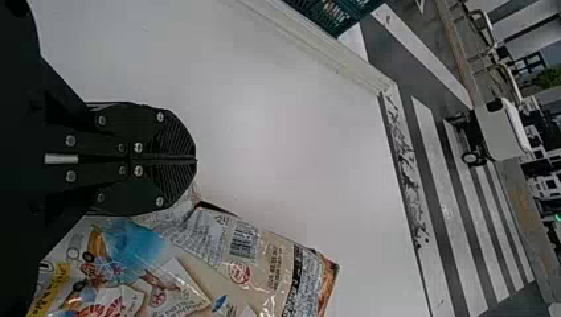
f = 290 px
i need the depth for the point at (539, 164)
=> 7.01 m, roughly.
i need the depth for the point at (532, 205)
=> 6.28 m, roughly.
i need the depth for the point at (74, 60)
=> 0.23 m, roughly.
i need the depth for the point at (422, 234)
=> 2.32 m, roughly.
